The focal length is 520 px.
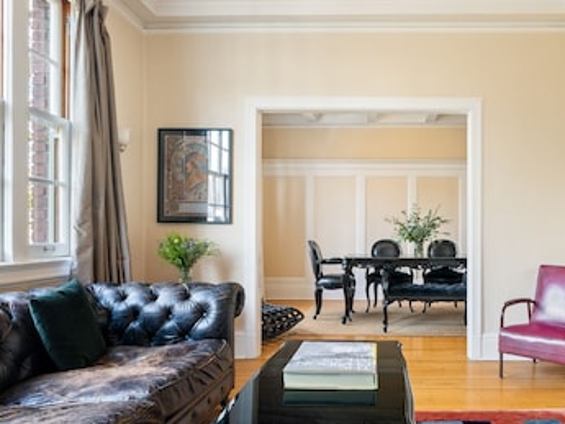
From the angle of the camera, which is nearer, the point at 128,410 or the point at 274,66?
the point at 128,410

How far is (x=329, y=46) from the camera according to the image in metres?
4.66

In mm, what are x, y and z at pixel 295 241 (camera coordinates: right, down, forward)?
(260, 498, 8764)

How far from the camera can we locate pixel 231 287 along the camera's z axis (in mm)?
3330

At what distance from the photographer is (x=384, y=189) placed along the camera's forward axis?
27.7 ft

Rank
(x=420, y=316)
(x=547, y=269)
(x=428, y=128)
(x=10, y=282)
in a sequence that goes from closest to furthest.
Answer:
(x=10, y=282) < (x=547, y=269) < (x=420, y=316) < (x=428, y=128)

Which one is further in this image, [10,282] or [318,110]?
[318,110]

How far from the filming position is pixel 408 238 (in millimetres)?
6035

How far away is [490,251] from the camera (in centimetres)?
434

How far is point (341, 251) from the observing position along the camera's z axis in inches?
339

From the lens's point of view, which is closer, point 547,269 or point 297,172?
point 547,269

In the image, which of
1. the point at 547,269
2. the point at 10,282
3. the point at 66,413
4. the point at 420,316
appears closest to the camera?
the point at 66,413

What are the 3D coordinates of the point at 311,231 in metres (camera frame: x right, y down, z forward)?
(0.53, 0.33, 8.69)

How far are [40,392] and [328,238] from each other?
21.6 ft

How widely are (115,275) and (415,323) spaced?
3.66 meters

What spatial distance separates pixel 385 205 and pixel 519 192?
13.6 feet

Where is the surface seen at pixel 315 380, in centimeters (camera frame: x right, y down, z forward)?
(12, 61, 187)

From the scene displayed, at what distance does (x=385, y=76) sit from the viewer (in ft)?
15.0

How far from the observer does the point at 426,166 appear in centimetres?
830

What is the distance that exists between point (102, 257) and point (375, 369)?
2450mm

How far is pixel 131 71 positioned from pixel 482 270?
3.48 m

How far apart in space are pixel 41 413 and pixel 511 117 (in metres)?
4.01

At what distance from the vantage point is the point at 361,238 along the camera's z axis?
8.49 metres
